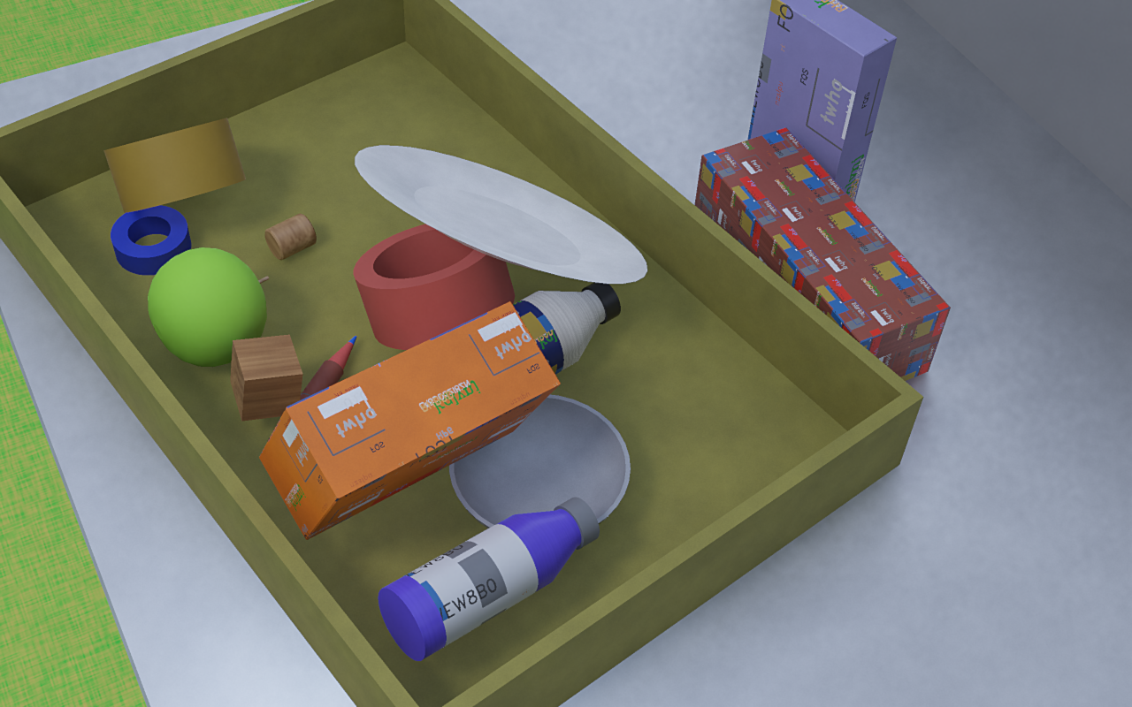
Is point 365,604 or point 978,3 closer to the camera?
point 365,604

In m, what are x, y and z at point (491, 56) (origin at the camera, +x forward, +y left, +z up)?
(1.191, 0.061, 0.242)

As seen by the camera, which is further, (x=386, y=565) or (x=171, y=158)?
(x=171, y=158)

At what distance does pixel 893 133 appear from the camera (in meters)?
1.249

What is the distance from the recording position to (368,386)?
0.854m

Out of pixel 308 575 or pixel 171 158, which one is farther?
pixel 171 158

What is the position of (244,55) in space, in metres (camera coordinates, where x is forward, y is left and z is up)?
(1.194, 0.262, 0.244)

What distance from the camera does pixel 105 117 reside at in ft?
3.752

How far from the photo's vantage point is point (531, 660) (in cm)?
82.4

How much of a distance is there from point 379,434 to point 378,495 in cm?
6.6

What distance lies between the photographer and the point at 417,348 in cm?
87.4

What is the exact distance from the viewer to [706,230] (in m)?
1.057

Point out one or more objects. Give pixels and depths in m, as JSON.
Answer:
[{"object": "block", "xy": [264, 376], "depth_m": 0.969}]

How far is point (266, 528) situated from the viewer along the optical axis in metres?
0.875

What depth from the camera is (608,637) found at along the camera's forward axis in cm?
87.0

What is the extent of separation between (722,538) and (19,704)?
1122 mm

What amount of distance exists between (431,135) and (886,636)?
1.846ft

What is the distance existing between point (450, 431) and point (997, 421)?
0.420m
